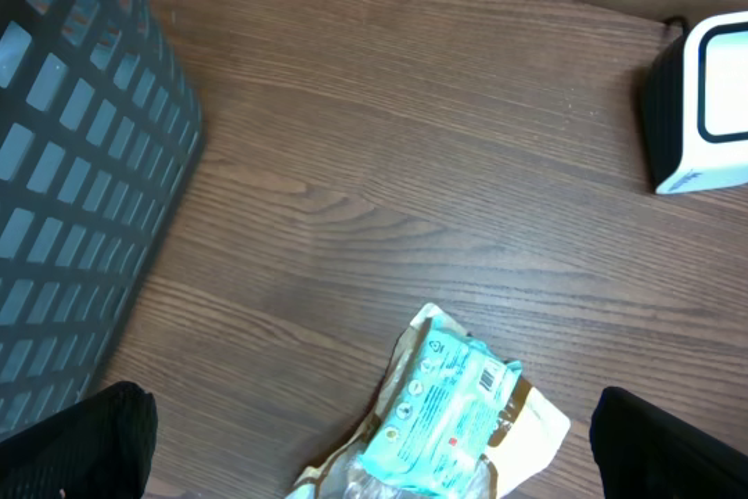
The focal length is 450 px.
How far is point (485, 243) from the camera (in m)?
0.40
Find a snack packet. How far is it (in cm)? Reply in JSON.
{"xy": [463, 430], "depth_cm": 33.2}
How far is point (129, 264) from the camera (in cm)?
34.5
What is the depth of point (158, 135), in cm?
31.5
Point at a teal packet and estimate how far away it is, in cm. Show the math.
Pixel: (425, 449)
Edges: (399, 391), (489, 437)
Size in the image = √((489 − 399)² + (437 − 391)²) = 101 px
True size ≈ 7.5 cm
Distance from the camera = focal length × true size / size in the image = 450 × 7.5 / 101 = 33.4 cm
